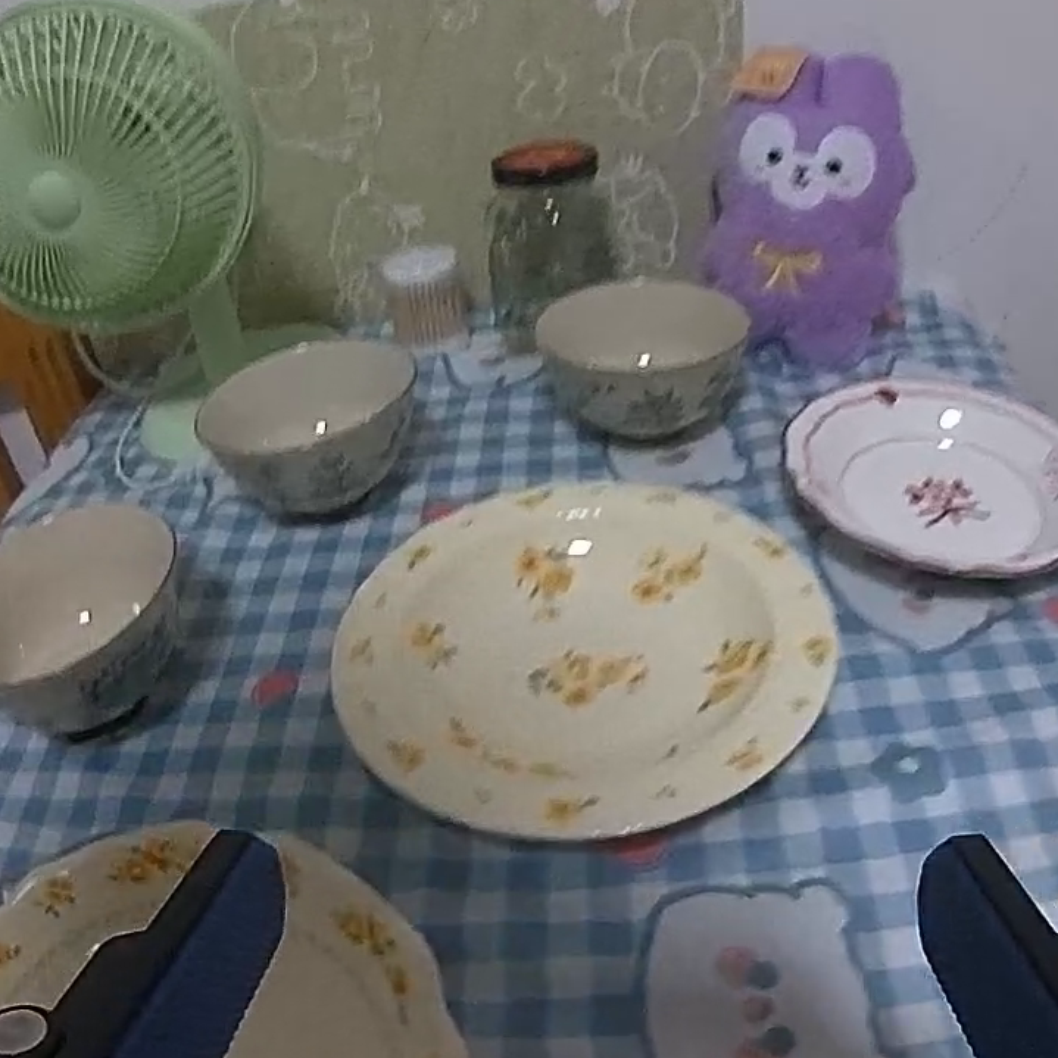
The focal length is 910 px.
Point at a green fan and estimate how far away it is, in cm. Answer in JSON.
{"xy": [94, 150], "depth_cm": 37.4}
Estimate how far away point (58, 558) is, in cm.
39.2
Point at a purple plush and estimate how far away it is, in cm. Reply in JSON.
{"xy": [814, 177], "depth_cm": 52.8}
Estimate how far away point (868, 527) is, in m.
0.443
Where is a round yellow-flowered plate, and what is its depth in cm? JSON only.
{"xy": [570, 661], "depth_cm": 39.4}
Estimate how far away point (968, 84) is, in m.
0.560
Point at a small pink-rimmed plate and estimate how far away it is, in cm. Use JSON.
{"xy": [945, 476], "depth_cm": 47.7}
